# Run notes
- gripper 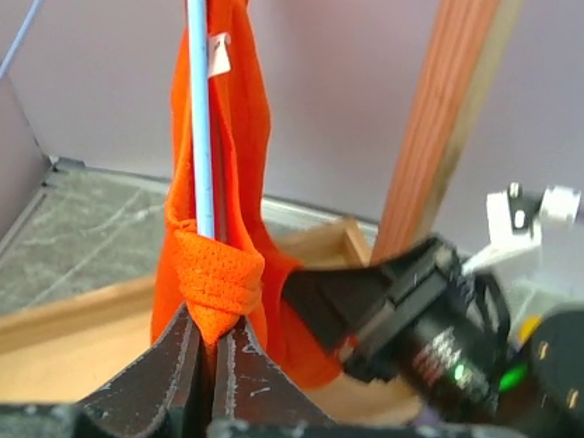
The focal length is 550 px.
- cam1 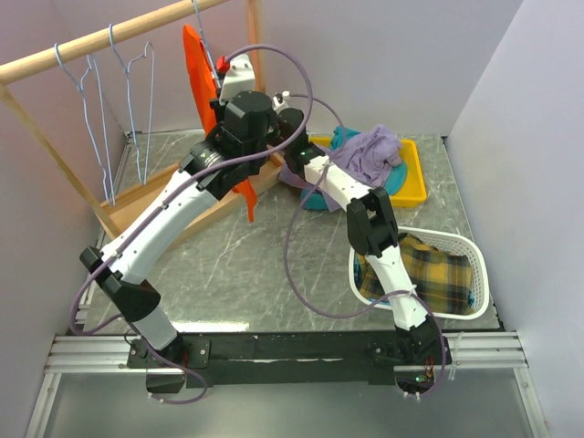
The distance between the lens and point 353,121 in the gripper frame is 613 mm.
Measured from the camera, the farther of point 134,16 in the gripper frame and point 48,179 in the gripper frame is point 48,179 in the gripper frame.
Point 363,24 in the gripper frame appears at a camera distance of 523 mm.
